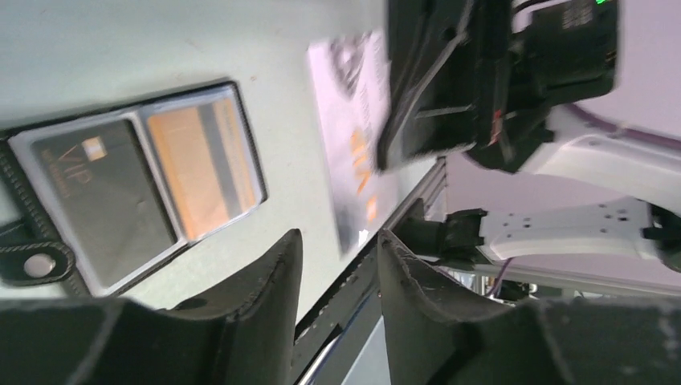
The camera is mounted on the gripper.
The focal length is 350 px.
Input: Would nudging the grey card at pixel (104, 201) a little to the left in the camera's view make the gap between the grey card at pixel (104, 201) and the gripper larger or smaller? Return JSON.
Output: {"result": "larger"}
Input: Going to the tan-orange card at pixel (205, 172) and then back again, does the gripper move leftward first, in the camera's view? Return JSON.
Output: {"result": "yes"}
